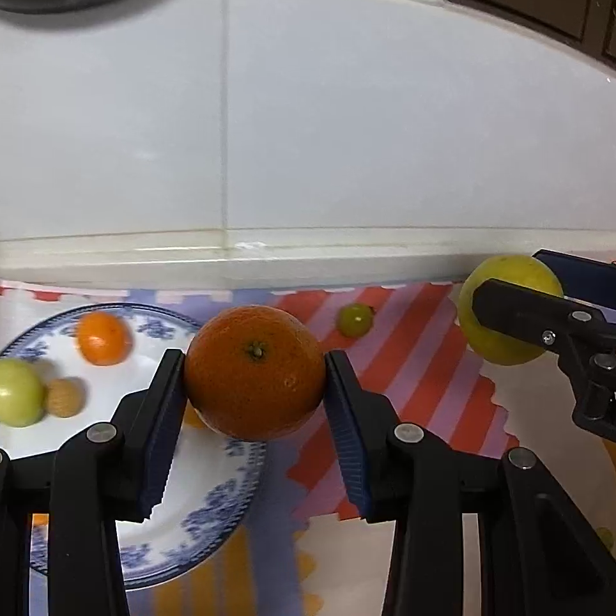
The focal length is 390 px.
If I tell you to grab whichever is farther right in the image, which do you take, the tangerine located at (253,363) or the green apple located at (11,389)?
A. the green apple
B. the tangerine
B. the tangerine
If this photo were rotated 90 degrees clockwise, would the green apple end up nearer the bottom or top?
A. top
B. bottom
A. top
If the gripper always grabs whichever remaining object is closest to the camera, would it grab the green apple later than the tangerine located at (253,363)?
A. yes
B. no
A. yes
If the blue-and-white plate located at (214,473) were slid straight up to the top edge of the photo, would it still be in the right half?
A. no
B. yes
A. no
